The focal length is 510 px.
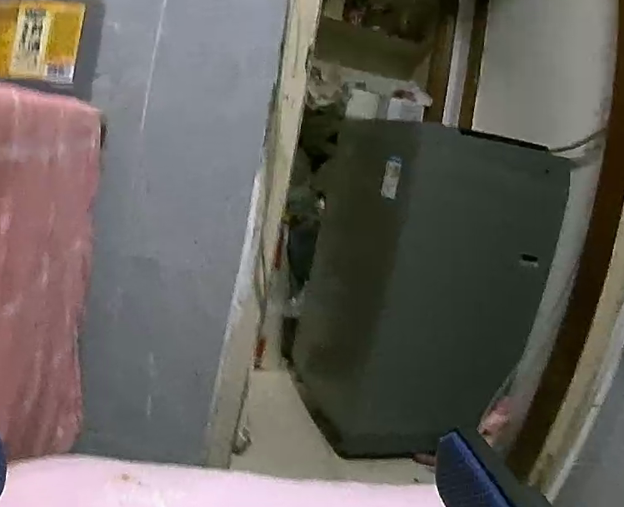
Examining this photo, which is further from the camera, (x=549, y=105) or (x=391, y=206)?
(x=549, y=105)

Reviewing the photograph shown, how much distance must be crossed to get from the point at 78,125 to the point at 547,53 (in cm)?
147.3

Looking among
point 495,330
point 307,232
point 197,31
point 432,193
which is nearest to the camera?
point 197,31

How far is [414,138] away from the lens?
1.101m

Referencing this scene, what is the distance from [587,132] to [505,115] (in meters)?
0.444

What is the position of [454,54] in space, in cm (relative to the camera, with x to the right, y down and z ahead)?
(60.0, -79.7, 191.0)

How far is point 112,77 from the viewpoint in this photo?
1.915 feet

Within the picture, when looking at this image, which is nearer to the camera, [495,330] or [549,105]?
[495,330]

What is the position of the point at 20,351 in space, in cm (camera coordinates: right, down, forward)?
(-22.2, 7.5, 34.2)

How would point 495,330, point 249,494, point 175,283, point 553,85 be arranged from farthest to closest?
point 553,85 → point 495,330 → point 175,283 → point 249,494

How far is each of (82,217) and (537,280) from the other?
3.782 ft

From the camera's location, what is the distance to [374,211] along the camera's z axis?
1.255 m

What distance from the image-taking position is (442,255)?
1.159m

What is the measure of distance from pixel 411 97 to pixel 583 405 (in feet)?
4.664

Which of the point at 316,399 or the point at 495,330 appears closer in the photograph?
the point at 495,330

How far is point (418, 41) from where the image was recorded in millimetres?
1967

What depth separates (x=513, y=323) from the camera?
1.272m

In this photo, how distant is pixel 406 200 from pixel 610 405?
636 millimetres

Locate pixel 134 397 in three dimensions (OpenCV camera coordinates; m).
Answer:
(-0.254, 0.210, 0.690)

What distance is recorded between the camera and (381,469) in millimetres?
1245

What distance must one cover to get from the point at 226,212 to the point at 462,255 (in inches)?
27.39

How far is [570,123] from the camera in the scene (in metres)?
1.291

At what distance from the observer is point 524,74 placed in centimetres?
152.9
